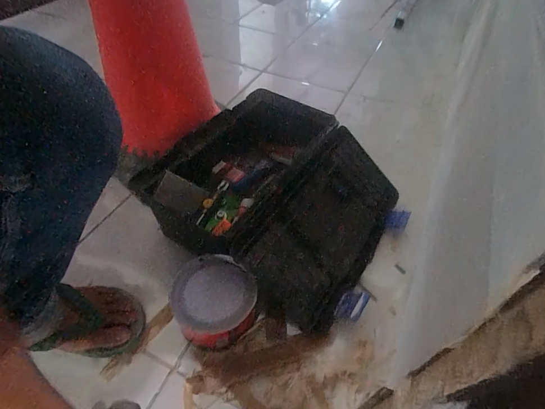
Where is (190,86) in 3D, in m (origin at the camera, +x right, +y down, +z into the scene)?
(-0.166, -0.238, 0.662)

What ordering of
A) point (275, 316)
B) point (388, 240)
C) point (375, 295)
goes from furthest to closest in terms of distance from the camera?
point (388, 240)
point (375, 295)
point (275, 316)

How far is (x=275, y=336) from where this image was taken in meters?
0.519

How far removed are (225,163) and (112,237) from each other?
0.879ft

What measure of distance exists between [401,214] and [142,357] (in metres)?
0.539

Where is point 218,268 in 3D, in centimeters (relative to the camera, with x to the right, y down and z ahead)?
(-8.7, 10.3, 53.1)

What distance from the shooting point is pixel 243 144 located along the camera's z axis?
0.710m

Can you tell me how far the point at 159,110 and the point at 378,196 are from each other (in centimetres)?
48.6

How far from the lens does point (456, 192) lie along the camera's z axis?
2.207 feet

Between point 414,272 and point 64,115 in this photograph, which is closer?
point 64,115

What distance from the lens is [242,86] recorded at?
3.874ft

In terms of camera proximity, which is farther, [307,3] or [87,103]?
[307,3]

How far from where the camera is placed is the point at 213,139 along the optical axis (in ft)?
2.253

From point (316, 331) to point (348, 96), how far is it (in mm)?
775

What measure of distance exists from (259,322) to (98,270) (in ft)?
1.021

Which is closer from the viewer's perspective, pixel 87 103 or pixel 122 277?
pixel 87 103

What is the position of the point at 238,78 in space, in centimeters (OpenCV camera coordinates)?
(-12.1, -45.0, 117.2)

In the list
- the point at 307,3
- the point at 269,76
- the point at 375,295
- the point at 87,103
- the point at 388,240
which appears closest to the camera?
the point at 87,103

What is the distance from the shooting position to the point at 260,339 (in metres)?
0.515

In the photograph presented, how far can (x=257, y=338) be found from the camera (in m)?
0.514

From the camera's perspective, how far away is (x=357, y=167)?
26.56 inches

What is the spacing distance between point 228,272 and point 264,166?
0.889ft

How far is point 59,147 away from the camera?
0.330 metres
